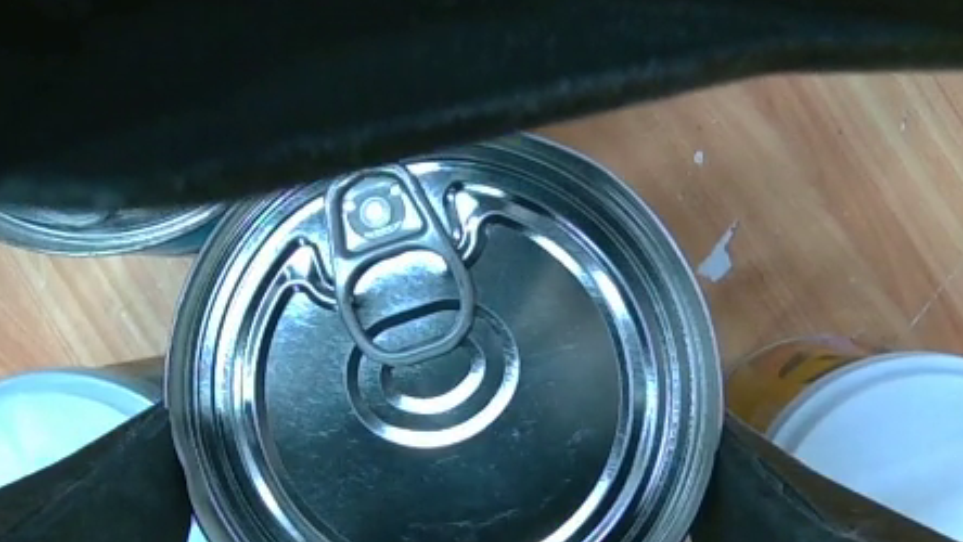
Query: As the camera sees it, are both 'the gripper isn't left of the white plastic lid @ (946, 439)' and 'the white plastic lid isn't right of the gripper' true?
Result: No
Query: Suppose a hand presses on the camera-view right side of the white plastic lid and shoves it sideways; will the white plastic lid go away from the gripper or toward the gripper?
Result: Toward the gripper
